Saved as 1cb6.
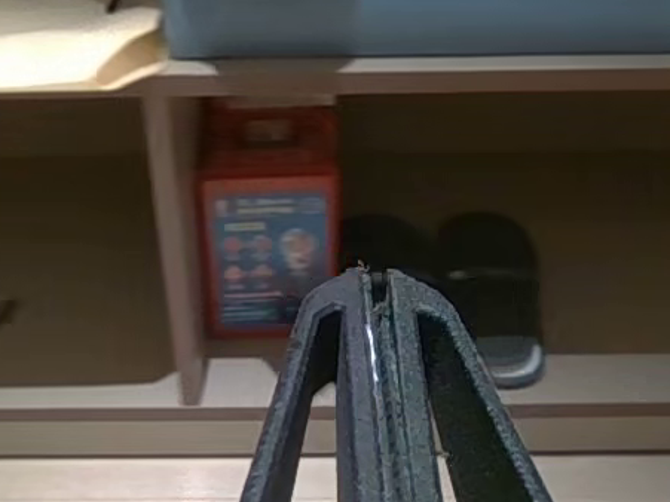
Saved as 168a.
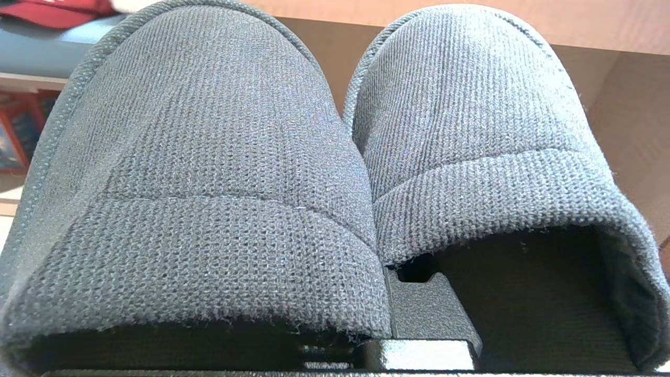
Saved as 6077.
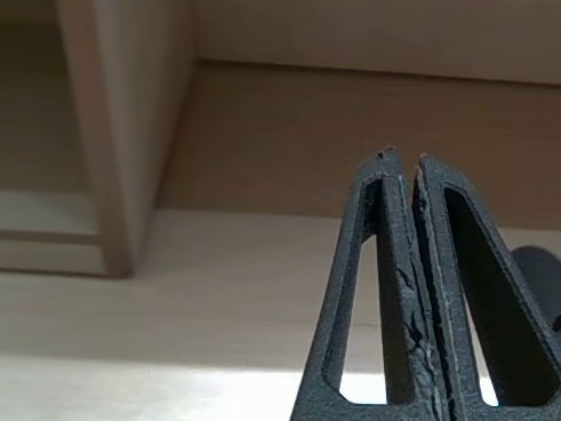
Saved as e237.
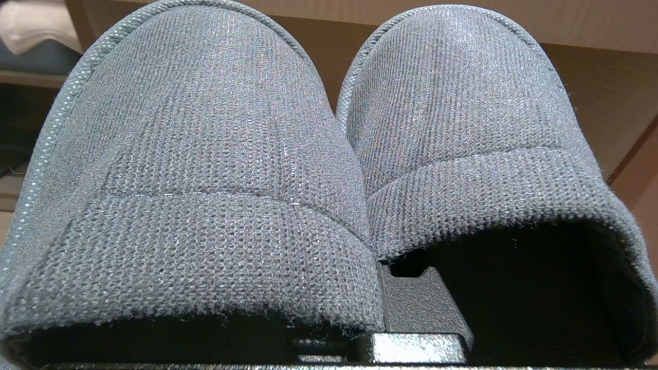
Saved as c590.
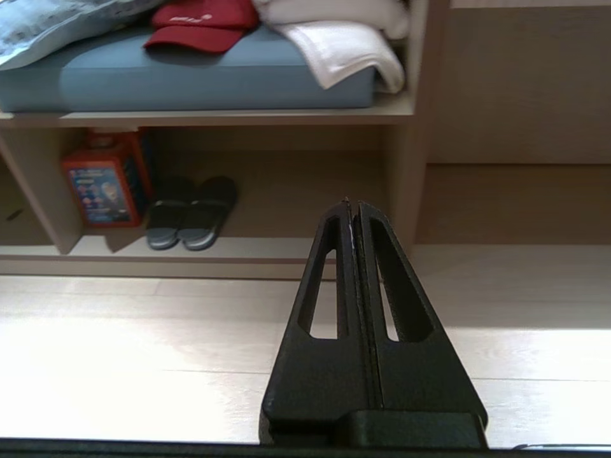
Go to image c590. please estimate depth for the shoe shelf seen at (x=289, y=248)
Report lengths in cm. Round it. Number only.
100

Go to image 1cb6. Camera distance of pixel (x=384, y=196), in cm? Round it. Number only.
126

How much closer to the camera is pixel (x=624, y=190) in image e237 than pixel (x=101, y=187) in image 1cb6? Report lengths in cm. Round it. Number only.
52

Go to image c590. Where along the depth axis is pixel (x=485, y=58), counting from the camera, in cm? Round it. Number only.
115

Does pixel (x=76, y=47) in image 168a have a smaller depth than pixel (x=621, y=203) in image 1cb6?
yes

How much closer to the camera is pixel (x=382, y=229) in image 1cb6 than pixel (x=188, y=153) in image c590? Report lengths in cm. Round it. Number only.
19

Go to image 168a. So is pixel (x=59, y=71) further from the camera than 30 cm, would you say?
yes

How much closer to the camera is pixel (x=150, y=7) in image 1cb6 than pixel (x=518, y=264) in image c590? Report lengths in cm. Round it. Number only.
22

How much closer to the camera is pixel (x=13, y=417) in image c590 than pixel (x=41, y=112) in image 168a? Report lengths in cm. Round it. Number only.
21

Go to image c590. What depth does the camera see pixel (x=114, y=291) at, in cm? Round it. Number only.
102

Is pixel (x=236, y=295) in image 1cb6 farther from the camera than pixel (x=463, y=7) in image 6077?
no

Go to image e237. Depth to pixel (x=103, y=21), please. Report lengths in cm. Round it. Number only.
66

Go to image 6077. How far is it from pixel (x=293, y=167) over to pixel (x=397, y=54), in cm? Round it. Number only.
33

